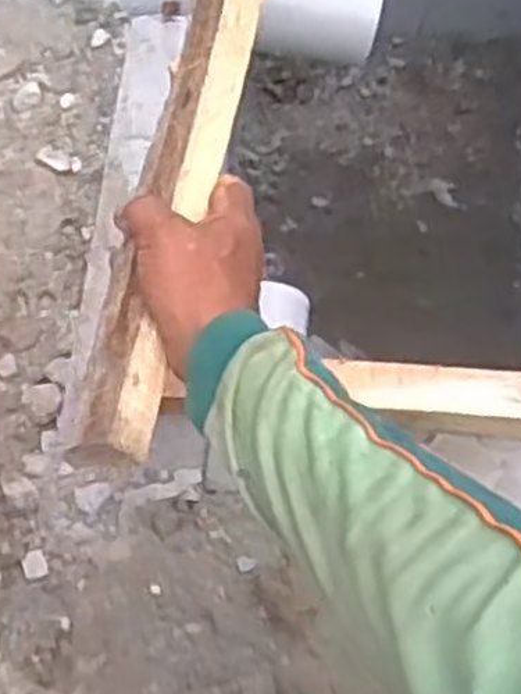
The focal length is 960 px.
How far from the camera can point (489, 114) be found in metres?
2.553

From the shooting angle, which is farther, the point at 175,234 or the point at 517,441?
the point at 517,441

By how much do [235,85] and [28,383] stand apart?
0.298 m

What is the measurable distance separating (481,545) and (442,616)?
3.1 cm

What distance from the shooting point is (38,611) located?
2.343 ft

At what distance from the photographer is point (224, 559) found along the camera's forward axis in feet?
2.397

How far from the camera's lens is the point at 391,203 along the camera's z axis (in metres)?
2.504

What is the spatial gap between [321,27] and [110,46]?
0.649 ft

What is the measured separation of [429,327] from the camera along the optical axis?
7.933 feet

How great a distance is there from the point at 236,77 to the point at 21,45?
1.067 feet

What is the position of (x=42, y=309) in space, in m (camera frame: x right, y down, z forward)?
(-0.186, -0.032, 0.798)

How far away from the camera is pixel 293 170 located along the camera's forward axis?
2510 millimetres

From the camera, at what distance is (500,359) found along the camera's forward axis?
2377 mm

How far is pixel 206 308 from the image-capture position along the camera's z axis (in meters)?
0.513

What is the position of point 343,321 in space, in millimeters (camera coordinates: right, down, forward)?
(200, -61, 2437)

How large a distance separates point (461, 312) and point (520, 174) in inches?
15.43

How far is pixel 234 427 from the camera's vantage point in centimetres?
48.2

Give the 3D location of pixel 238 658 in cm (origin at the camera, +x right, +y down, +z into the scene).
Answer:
(-1.8, 23.0, 70.9)

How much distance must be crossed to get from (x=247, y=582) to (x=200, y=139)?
33.4cm
